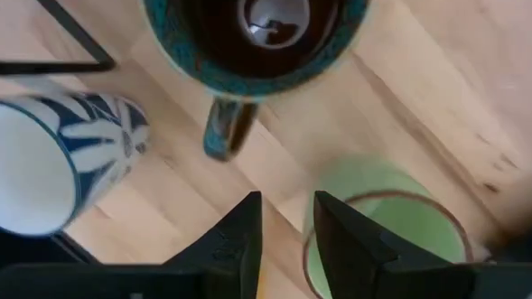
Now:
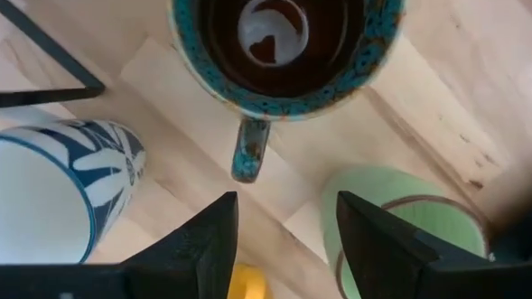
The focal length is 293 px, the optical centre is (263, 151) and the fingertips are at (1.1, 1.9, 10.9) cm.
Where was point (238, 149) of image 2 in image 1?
[210, 127]
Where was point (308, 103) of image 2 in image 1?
[275, 84]
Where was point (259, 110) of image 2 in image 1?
[223, 90]
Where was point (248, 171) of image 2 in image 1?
[219, 149]
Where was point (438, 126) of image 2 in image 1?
[450, 123]
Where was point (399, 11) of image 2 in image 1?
out of view
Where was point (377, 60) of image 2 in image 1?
[346, 42]
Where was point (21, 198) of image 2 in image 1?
[17, 158]
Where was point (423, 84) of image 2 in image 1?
[435, 75]
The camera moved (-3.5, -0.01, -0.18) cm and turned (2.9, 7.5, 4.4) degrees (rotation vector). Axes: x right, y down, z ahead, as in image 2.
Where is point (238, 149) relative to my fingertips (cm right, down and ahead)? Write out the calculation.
In image 1: (210, 127)
Lens distortion: small
With the camera's turn undone = (210, 127) rotated by (-2.9, -7.5, -4.4) degrees = (168, 147)
Parallax in x = 168 - 238 = -70 px
Pixels from centre = 168 - 263 = -95 px
Depth = (focal length · move right - pixels from centre · move ahead) / parallax = (293 · (-3.5) - (-95) · (-0.18)) / (-70) = (-1025.5 - 17.1) / (-70) = -1042.6 / (-70) = 14.9 cm
Right of the camera = (x - centre x) · depth / focal length = (238 - 263) · 14.9 / 293 = -1.3 cm
Down from the camera = (y - centre y) · depth / focal length = (149 - 151) · 14.9 / 293 = -0.1 cm
From the fingertips = (right, down, depth) - fingertips = (-1.3, -0.1, 14.9) - (1.1, 1.9, 10.9) = (-2.4, -2.0, 4.0) cm
Between the fingers? no
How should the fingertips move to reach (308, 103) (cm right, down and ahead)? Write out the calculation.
In image 1: (275, 84)
Lens distortion: small
With the camera's turn undone = (275, 84) rotated by (-2.9, -7.5, -4.4) degrees = (232, 100)
Parallax in x = 232 - 308 = -76 px
Pixels from centre = 232 - 263 = -31 px
Depth = (focal length · move right - pixels from centre · move ahead) / parallax = (293 · (-3.5) - (-31) · (-0.18)) / (-76) = (-1025.5 - 5.58) / (-76) = -1031.08 / (-76) = 13.6 cm
Right of the camera = (x - centre x) · depth / focal length = (308 - 263) · 13.6 / 293 = 2.1 cm
Down from the camera = (y - centre y) · depth / focal length = (103 - 151) · 13.6 / 293 = -2.2 cm
From the fingertips = (right, down, depth) - fingertips = (2.1, -2.2, 13.6) - (1.1, 1.9, 10.9) = (1.0, -4.1, 2.7) cm
Between the fingers? no
